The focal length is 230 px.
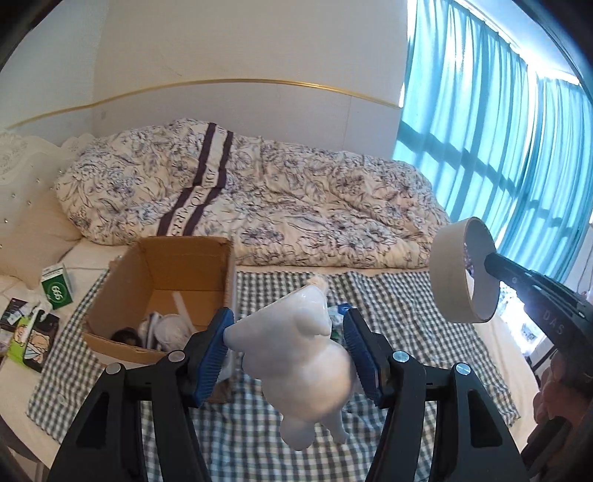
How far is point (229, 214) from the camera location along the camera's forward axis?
0.681 meters

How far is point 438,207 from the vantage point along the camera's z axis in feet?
2.447

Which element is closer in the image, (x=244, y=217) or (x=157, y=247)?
(x=157, y=247)

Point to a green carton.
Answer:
(56, 286)

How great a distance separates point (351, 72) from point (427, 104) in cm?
56.3

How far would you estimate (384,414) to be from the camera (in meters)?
0.291

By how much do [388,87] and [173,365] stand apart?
1.473 meters

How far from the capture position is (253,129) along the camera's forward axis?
43.22 inches

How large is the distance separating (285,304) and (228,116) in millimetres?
1276

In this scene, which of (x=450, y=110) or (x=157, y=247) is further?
(x=450, y=110)

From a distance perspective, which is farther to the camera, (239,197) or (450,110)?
(450,110)

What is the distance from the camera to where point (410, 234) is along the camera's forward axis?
0.654 meters

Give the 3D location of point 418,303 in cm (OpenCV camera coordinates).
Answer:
(34.6, 13.0, 52.0)

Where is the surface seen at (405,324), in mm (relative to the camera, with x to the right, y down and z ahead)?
(275, 163, 465)

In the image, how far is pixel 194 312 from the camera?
0.441 m

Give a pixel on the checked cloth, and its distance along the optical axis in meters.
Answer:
(408, 297), 0.533 meters

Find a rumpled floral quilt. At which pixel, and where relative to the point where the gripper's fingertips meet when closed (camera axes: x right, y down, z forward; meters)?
(259, 193), offset (-0.099, -0.257, 0.678)

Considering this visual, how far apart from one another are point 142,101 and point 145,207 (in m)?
0.917

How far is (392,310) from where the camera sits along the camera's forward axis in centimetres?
50.6

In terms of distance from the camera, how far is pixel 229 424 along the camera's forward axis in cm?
26.8

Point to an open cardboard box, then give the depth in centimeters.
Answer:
(163, 293), 47.3 centimeters

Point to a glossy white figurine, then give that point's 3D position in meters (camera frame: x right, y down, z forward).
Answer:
(297,356), at (0.003, 0.034, 0.072)
